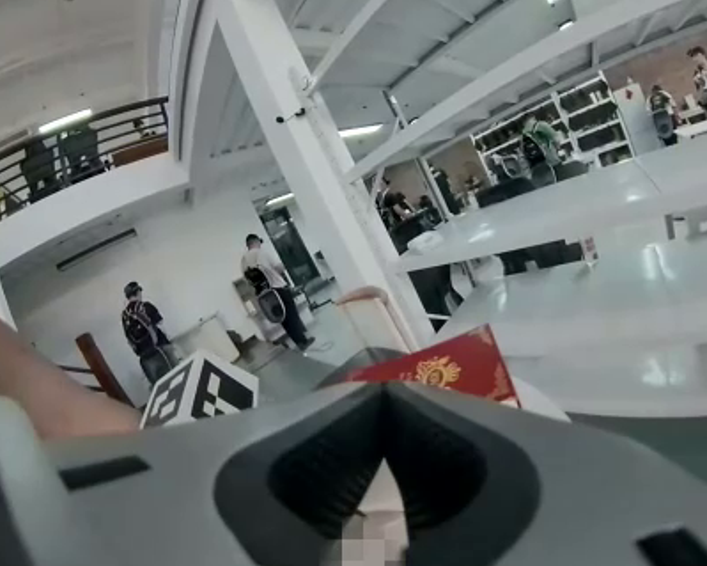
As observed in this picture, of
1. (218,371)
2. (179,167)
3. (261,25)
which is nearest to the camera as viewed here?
(218,371)

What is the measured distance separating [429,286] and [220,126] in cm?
279.1

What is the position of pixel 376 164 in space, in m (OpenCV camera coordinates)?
(0.080, -0.432, 0.907)

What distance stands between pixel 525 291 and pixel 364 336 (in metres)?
0.805

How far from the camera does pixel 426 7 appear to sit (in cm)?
62.8

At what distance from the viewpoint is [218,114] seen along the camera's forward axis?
6.365 feet

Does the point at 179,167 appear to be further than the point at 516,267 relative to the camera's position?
Yes

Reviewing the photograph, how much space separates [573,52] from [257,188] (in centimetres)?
522.9

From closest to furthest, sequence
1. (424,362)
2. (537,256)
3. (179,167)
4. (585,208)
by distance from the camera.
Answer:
(424,362), (585,208), (537,256), (179,167)

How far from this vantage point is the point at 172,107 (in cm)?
189.5

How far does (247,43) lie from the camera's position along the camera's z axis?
913 millimetres

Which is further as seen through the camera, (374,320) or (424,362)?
(374,320)

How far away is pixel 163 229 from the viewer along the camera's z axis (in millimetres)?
3599

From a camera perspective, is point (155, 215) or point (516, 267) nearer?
point (516, 267)

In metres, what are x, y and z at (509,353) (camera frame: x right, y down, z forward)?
(0.539, 0.262, 0.842)

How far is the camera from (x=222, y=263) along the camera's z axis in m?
4.126

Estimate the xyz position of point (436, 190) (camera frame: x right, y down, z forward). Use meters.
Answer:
(0.468, -0.517, 1.395)

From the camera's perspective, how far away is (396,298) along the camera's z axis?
122.9 centimetres

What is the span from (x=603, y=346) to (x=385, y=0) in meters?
1.226

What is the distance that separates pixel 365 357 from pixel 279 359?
91.70 inches

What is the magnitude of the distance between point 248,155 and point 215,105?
1.722 m

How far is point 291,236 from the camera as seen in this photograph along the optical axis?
5588mm

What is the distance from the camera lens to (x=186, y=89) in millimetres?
1719
